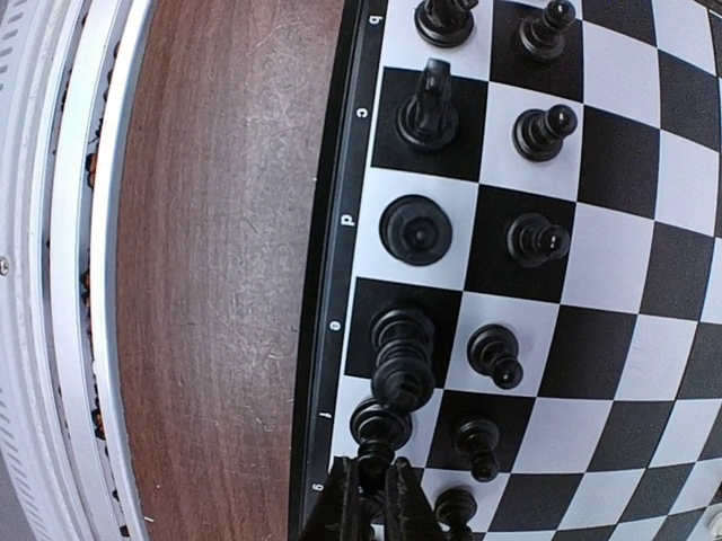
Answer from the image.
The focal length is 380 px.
Looking at pixel <210, 310> and pixel <410, 99>, the one further back is pixel <210, 310>.
Between pixel <521, 251> and pixel <91, 21>, the greater distance from the camera belongs to pixel <91, 21>.
Pixel <500, 319> lies at roughly 4 inches from the camera.
Measured from the camera, pixel <522, 432> is 4 inches away.
From where the picture was taken, pixel <646, 34> is about 4 inches away.
